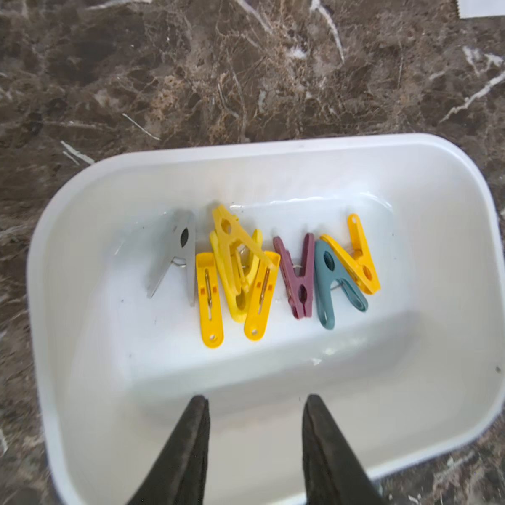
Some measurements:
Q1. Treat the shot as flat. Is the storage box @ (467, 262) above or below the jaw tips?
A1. above

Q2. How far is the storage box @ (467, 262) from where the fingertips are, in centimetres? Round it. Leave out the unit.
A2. 17

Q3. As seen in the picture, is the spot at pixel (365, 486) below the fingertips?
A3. yes

